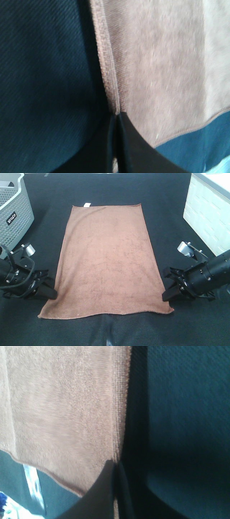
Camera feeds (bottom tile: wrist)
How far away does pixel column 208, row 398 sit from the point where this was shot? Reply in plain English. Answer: 0.095 m, roughly.
